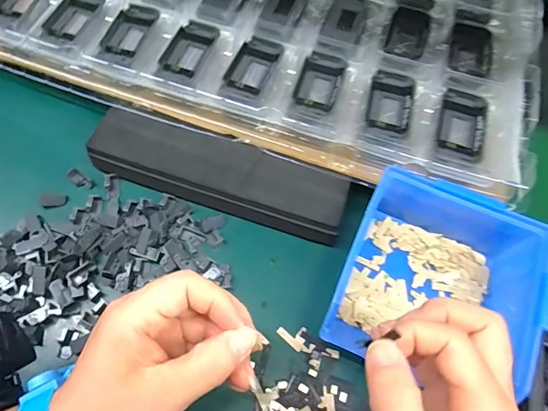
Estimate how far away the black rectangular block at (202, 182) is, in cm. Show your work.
Endpoints: (94, 131), (343, 215)
Actual size ≈ 21.8 cm
Size in pixels = √((343 - 94)² + (215 - 131)²) = 263 px
Focal length ≈ 420 px
Distance = focal length × actual size / size in pixels = 420 × 21.8 / 263 = 34.8 cm
